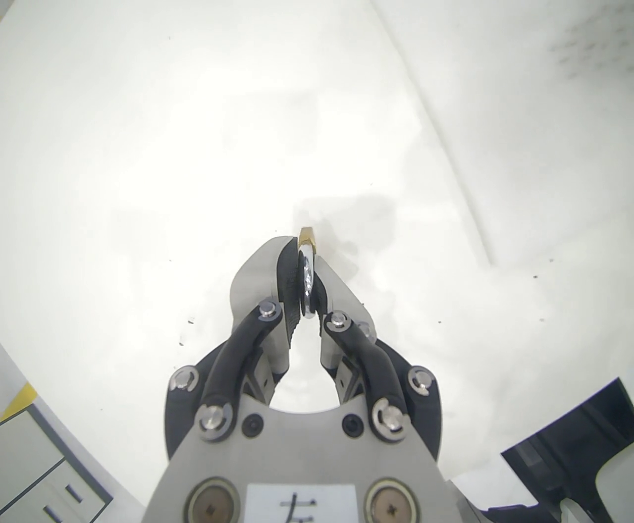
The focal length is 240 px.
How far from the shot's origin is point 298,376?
202 millimetres

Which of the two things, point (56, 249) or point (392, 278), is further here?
point (56, 249)

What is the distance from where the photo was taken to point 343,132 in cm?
16.2

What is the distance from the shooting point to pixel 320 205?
173mm

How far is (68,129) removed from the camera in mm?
187

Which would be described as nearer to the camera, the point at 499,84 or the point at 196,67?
the point at 499,84

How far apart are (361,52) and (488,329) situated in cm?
21.7

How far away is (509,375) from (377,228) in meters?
0.161

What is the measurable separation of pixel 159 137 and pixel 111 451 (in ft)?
1.124

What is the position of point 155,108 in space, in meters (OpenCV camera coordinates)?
(-0.118, -0.119, 0.175)

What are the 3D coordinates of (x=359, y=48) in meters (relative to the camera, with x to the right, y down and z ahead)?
(0.034, -0.143, 0.151)

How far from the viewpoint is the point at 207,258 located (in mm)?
192

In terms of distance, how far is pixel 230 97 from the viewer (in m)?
0.167

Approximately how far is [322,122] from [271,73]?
5.0 centimetres

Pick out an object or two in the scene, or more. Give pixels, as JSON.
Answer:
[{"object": "lock", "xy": [307, 284]}]

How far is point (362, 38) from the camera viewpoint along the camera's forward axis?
0.489 feet

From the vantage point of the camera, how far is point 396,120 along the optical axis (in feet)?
0.511

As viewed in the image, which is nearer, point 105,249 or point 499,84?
point 499,84
